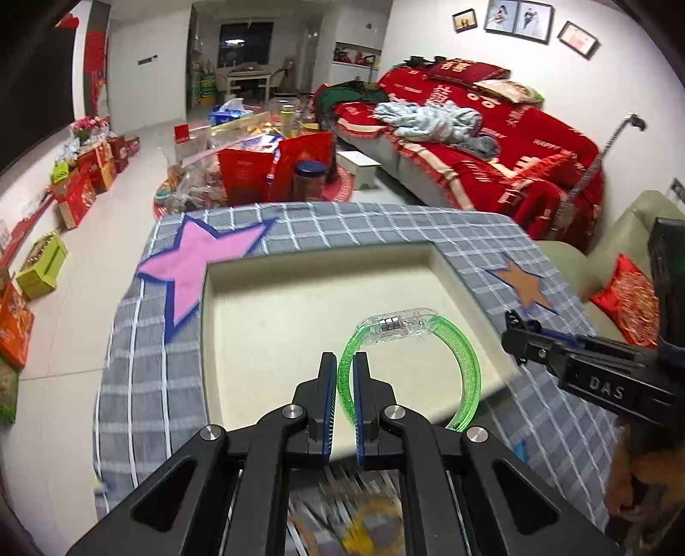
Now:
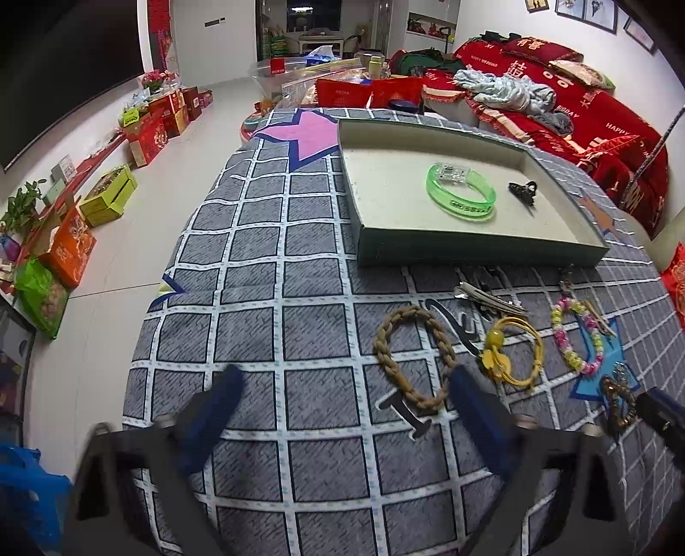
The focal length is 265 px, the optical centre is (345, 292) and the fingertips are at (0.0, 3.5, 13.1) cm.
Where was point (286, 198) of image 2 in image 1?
[164, 388]
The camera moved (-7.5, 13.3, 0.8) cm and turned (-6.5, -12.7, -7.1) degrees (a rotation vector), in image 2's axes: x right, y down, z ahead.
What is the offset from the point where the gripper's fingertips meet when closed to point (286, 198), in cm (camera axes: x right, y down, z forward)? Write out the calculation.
In image 1: (164, 388)
Lens distortion: too large to triangulate
Estimated depth ≈ 22.6 cm
Right of the camera ≈ -5.4 cm
Down from the camera ≈ -8.6 cm
From the fingertips = (right, down, depth) − fingertips = (-5.4, -8.6, 22.6) − (0.0, 3.5, 13.1) = (-5.4, -12.1, 9.5) cm
Would the fingertips close on that exact spot? no
